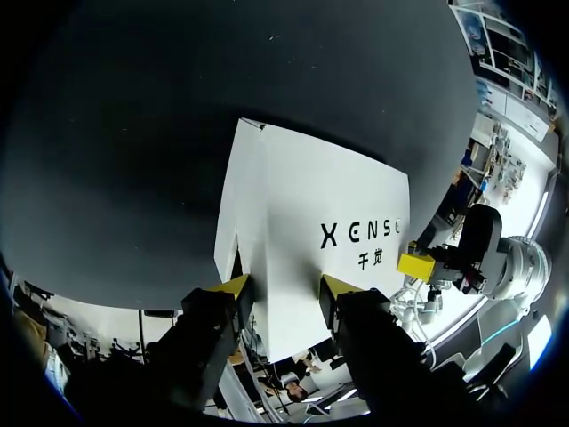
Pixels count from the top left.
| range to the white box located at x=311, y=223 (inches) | 4.7 |
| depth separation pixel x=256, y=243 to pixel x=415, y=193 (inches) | 8.6 |
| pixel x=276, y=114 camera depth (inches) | 5.2 |
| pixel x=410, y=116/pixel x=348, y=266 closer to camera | pixel x=348, y=266 |
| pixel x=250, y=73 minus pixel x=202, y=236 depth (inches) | -2.4 |
